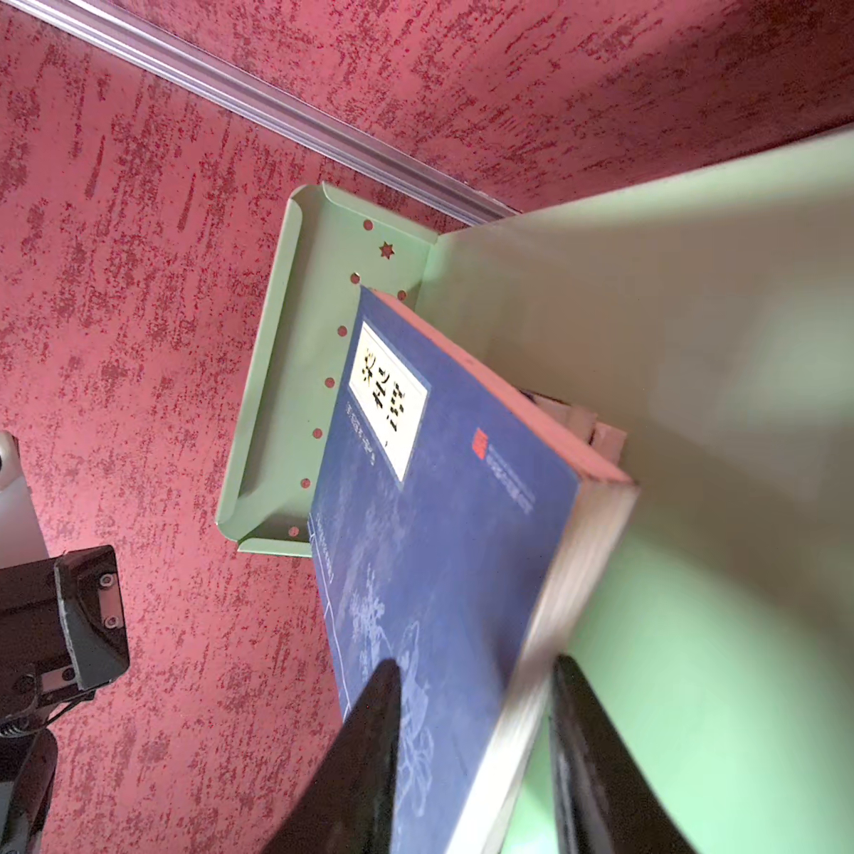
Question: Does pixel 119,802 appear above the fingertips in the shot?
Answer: No.

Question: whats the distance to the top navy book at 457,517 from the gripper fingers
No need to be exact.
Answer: My estimate: 3 cm.

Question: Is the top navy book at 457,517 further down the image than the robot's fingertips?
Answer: No.

